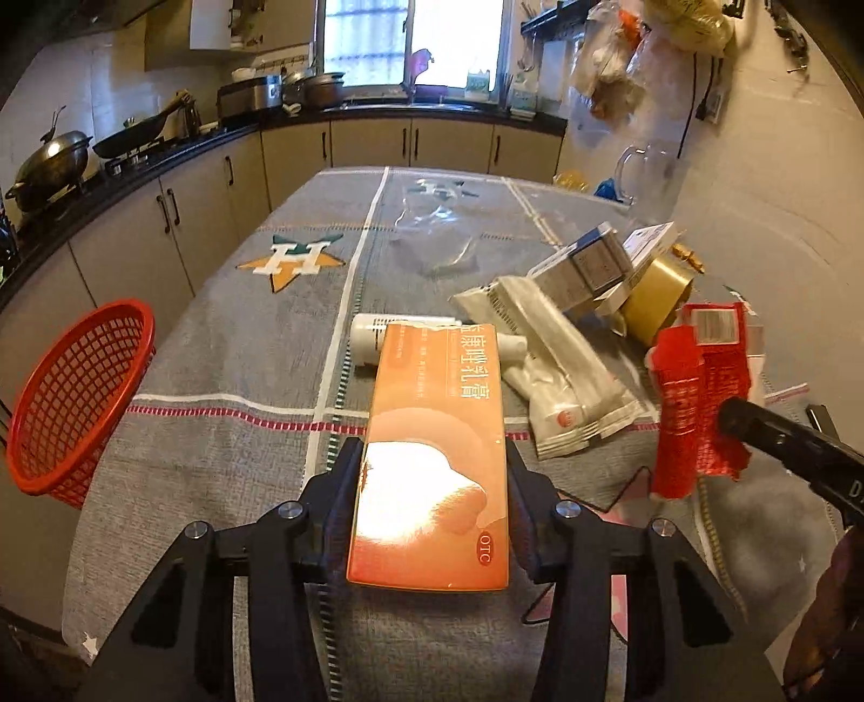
What would you say the width of the orange medicine box is?
Approx. 1.8 inches
Give me the range from the camera to the orange medicine box.
Approx. 4.6 inches
Can you measure the red carton near (696, 393) to the grey cloth-covered table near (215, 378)?
Approx. 9.5 inches
Which one is farther, camera-wise: the grey carton near (588, 265) or the grey cloth-covered table?
The grey carton
What's the z-distance of the brown tape roll from the camera?
Approx. 7.3 inches
Report the point-to-point distance between the orange medicine box near (438, 390) and the grey carton near (588, 265).
Approx. 6.0 inches
i need the depth for the red carton near (696, 393)
Approx. 3.7 inches
